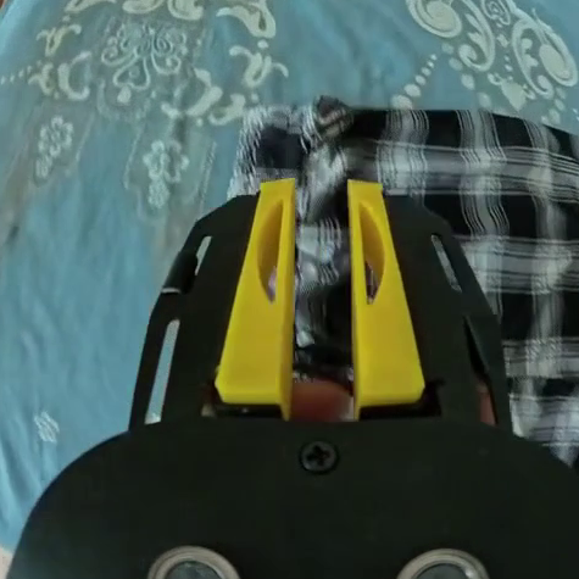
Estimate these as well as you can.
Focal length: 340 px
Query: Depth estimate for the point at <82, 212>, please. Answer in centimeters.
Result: 29.2
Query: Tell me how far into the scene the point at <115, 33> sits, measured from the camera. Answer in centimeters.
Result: 29.6
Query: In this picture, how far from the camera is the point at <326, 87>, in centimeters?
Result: 30.8
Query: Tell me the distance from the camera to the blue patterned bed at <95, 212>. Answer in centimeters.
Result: 29.3
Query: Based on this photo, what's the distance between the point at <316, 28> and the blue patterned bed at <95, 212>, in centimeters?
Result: 30.9
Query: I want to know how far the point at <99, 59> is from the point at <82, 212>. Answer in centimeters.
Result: 18.0
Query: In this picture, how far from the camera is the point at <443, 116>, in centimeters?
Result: 30.3
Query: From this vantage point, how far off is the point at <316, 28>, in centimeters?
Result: 30.9
